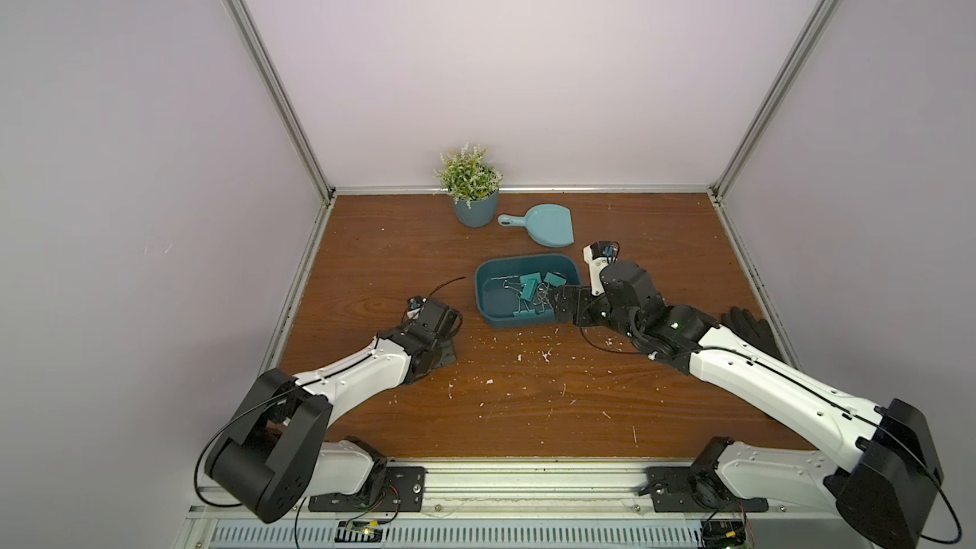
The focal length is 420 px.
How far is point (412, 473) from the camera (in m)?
0.767
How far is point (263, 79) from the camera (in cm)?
95.6
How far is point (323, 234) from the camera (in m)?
1.165
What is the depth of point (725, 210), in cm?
125.2
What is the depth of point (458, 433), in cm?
81.6
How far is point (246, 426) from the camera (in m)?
0.440
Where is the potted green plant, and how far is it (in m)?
(467, 174), 1.029 m
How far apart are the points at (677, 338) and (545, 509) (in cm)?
43.4
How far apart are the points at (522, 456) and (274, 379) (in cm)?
50.9
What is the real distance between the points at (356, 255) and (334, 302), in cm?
14.3
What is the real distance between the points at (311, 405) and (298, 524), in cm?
36.7
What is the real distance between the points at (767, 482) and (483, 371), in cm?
51.9
